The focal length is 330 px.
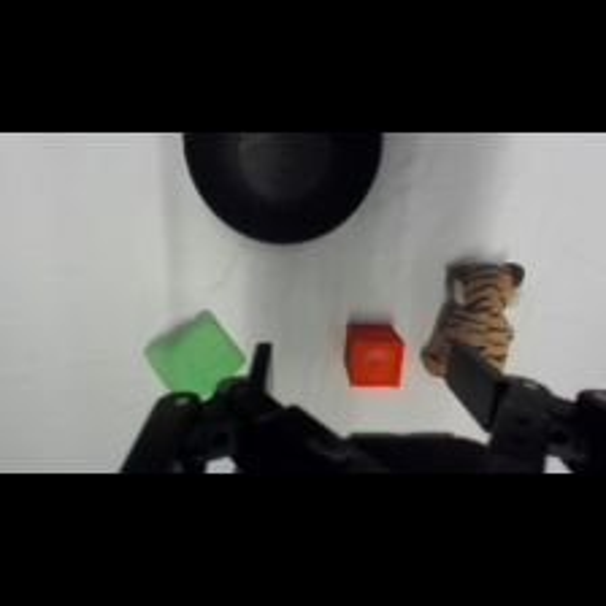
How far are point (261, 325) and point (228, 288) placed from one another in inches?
2.40

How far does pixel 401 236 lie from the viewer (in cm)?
37.6

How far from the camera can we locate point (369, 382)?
0.370m

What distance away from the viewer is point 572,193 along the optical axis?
14.29 inches

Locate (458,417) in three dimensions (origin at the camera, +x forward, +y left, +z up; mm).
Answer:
(448, -212, -152)

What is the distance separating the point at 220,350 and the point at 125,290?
133 mm

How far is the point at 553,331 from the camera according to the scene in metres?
0.412

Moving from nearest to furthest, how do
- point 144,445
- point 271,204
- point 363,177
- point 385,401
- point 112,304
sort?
point 144,445 → point 363,177 → point 271,204 → point 112,304 → point 385,401

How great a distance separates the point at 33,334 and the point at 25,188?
0.572ft

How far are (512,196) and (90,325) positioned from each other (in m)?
0.518

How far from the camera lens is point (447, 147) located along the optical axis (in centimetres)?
34.9

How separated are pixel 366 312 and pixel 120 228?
0.302 metres

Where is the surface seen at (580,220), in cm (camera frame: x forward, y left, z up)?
(37.2, -31.4, 9.9)

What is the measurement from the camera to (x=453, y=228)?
14.71 inches

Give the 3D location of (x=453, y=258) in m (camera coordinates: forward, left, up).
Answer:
(0.383, -0.174, 0.057)

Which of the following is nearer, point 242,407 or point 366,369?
point 242,407

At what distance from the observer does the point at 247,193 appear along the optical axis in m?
0.352

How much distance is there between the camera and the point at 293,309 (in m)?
0.401

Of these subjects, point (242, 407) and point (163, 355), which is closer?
point (242, 407)

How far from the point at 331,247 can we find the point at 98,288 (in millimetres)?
280

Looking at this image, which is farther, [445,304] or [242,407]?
[445,304]

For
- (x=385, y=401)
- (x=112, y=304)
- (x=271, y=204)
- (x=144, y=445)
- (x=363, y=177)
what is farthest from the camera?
(x=385, y=401)

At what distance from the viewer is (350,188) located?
0.326m
